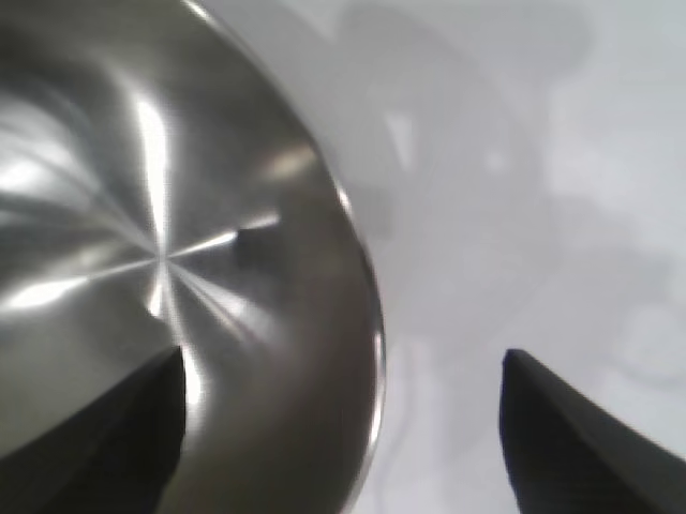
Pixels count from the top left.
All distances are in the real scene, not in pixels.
Determine the distance from pixel (479, 60) to pixel (625, 144).
6.8 centimetres.
How far back from the lens is pixel (142, 464)?
9.3 centimetres.
Check whether pixel (625, 144) lies at a greater depth than pixel (518, 373).
Yes.
Are the camera and pixel (479, 60) less than 55 centimetres apart?
Yes.
Estimate depth: pixel (458, 46).
22.9 centimetres.
Calculate the distance from pixel (458, 46) to pixel (473, 88).
1.8 centimetres.
Pixel (473, 88) is how far from the camera?
23.1 centimetres.
depth of pixel (568, 310)
24.1 centimetres.
